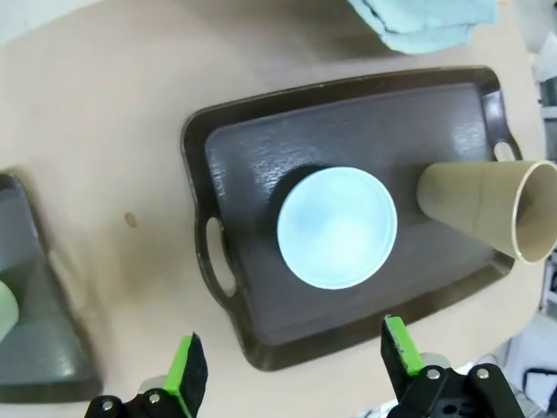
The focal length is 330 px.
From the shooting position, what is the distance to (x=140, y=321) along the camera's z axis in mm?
331

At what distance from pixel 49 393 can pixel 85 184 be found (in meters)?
0.27

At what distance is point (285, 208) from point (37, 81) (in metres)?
0.28

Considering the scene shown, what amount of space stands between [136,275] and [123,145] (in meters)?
0.14

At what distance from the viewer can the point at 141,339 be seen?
0.34 m

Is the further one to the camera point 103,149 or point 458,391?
point 103,149

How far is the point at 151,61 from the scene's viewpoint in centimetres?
28.9

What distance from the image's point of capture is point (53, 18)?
0.806 ft

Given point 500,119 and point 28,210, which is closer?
point 28,210

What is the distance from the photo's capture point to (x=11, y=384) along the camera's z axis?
0.28m

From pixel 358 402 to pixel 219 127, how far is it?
0.45m

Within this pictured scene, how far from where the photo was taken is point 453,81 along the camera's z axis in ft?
1.22

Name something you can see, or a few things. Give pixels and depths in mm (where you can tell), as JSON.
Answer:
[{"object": "tan tumbler", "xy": [495, 209], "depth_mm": 236}, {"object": "light blue bowl", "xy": [337, 227], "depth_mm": 321}, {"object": "folded blue mat", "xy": [422, 16]}]

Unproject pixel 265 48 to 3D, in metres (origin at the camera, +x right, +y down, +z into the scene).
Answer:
(-0.013, -0.169, 0.320)

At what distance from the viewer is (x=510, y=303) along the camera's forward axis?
0.44 m

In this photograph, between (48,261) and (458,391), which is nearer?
(458,391)

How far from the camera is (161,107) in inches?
11.84

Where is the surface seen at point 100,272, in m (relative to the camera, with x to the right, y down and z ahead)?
(-0.187, 0.066, 0.309)
